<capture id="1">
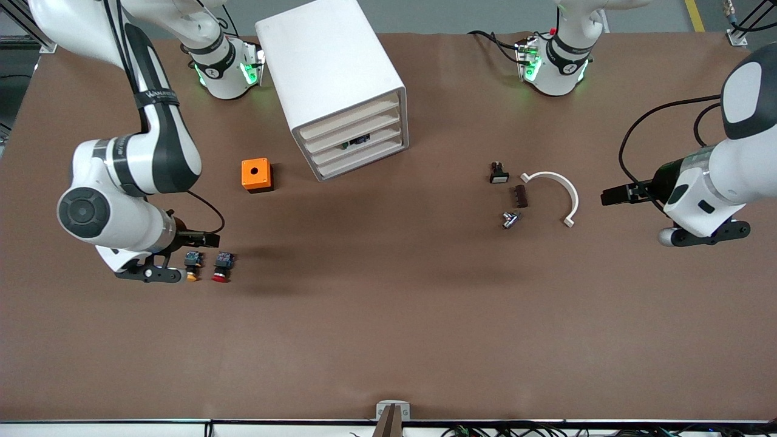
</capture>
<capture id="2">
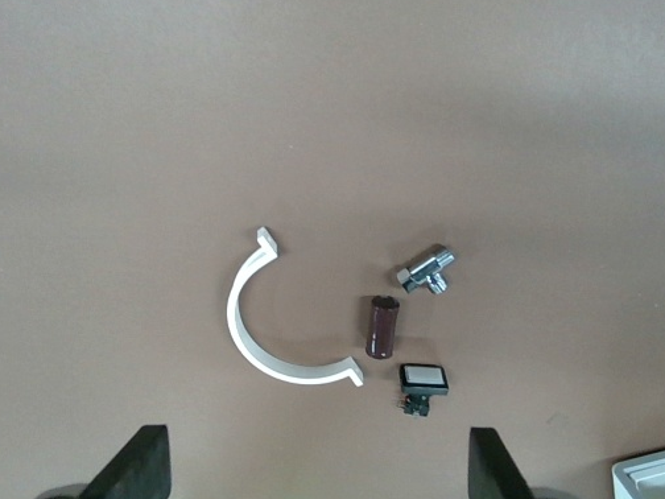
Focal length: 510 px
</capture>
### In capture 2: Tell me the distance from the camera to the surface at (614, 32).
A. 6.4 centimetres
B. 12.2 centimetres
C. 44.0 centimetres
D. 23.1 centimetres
C

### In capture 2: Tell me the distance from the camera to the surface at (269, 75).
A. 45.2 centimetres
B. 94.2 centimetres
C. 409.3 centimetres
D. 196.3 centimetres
A

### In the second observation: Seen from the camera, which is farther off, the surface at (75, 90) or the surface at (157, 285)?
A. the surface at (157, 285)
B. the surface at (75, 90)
A

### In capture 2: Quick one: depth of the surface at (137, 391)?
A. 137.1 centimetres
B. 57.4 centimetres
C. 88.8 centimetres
B

